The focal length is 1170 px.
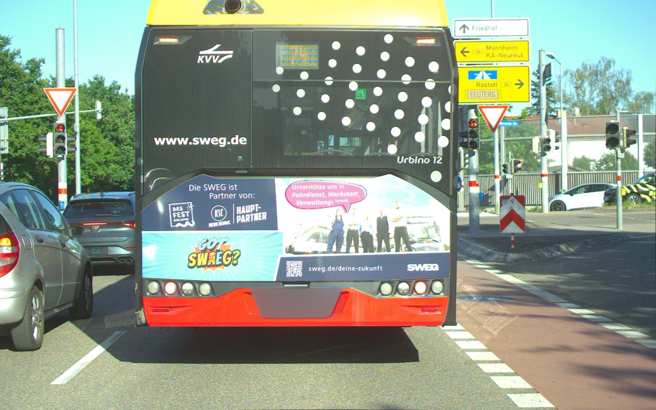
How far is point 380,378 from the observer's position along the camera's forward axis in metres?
9.19

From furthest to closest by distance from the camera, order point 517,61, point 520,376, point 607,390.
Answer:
point 517,61 > point 520,376 > point 607,390

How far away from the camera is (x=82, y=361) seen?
1007cm

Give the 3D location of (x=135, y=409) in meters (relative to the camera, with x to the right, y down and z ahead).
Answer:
(-1.30, 1.42, 8.01)

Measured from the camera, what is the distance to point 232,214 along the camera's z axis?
9.05 m

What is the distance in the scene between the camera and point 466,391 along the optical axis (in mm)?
8786

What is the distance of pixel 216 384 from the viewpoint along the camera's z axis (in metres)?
8.99

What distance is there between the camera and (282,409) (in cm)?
805

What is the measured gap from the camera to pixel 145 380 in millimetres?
9166

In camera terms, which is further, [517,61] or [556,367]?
[517,61]

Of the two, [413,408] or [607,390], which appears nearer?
[413,408]

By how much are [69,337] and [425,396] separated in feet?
15.6

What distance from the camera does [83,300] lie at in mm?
12995

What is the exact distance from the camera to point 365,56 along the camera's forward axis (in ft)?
29.4

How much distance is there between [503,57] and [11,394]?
77.4 feet

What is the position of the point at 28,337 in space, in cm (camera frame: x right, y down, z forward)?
(-270, 123, 1062)

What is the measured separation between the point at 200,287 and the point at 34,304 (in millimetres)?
2206

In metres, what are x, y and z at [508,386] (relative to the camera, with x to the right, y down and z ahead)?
(1.40, 1.41, 8.94)

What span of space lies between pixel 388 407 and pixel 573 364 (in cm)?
254

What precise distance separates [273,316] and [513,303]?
670cm

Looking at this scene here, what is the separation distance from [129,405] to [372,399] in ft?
5.66

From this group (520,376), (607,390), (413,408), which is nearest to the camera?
(413,408)

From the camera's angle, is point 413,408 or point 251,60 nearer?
point 413,408
